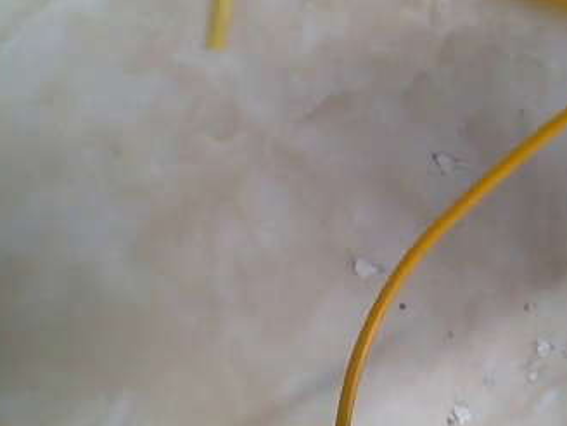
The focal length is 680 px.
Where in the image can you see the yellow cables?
[483,193]

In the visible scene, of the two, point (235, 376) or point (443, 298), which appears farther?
point (443, 298)

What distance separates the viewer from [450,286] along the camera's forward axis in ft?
0.675

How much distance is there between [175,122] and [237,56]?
0.028 meters

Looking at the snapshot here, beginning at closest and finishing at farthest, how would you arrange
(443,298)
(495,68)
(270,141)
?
(270,141) → (443,298) → (495,68)

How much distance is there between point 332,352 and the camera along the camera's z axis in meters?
0.176

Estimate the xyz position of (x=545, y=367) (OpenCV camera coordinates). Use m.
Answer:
(0.089, 0.053, 0.224)

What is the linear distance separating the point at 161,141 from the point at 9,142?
3.3cm

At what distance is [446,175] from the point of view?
21.6cm

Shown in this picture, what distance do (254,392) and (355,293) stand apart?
4.1 cm

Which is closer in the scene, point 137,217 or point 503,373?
point 137,217

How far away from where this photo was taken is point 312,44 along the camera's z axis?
0.636ft

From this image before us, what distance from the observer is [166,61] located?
0.166 m

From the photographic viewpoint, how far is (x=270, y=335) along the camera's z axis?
16.6 cm

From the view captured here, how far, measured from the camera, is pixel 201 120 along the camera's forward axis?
0.168 m

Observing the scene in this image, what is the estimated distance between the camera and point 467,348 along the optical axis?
20.5 cm

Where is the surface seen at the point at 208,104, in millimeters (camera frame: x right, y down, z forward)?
(-18, -27, 170)
